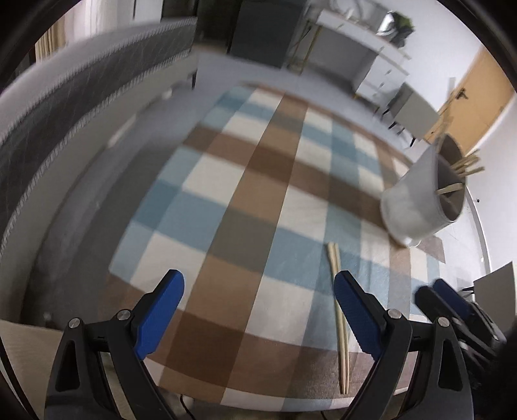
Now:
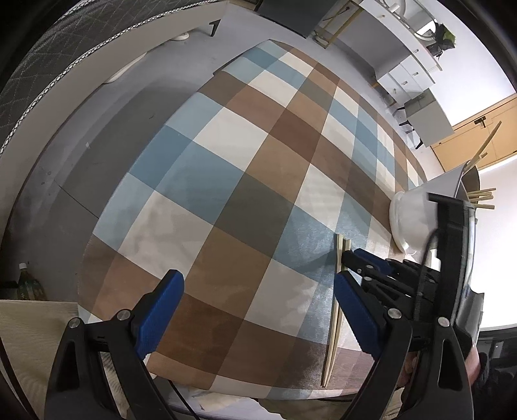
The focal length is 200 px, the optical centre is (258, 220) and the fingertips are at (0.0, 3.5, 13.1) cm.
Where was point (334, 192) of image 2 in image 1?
[316, 206]
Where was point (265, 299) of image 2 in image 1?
[263, 311]
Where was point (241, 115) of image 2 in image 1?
[219, 157]
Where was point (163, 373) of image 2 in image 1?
[174, 389]
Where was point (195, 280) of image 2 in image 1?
[195, 300]
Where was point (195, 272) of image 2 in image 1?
[195, 294]
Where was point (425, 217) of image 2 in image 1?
[413, 204]
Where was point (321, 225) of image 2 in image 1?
[307, 238]
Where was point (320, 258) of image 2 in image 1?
[313, 268]
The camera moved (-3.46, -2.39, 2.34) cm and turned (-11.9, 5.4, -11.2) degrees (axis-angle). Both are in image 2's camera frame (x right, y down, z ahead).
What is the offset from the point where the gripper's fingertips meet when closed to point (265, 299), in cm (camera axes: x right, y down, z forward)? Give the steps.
Same point in image 1: (263, 311)
Lens distortion: too large to triangulate
Depth by eye: about 17.7 cm
Right of the camera: about 0.7 cm
Down from the camera: about 7.4 cm
From the fingertips = (right, down, depth) - fingertips = (0.7, 7.4, 17.7) - (0.0, 3.5, 13.1) = (0.7, 3.9, 4.6) cm
Between the fingers? no
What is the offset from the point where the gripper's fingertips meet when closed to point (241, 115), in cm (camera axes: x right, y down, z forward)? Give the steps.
Same point in image 1: (219, 157)
Lens distortion: significant, but it mostly cancels in the depth
Corrected for the turn = (219, 157) rotated by (11.9, -5.4, 11.2) degrees = (213, 96)
Shift in x = 213 - 241 = -28 px
Pixels from centre = 213 - 258 = -45 px
Depth = (focal length * move right - pixels from centre * move ahead) / shift = (200 * (-3.46) - (-45) * 2.34) / (-28) = (-692 - (-105.3)) / (-28) = -586.7 / (-28) = 21.0 cm
Right of the camera: about -2.0 cm
Down from the camera: about -12.3 cm
From the fingertips = (right, down, depth) - fingertips = (-2.0, -12.3, 21.0) - (0.0, 3.5, 13.1) = (-2.0, -15.8, 7.9) cm
Between the fingers? no
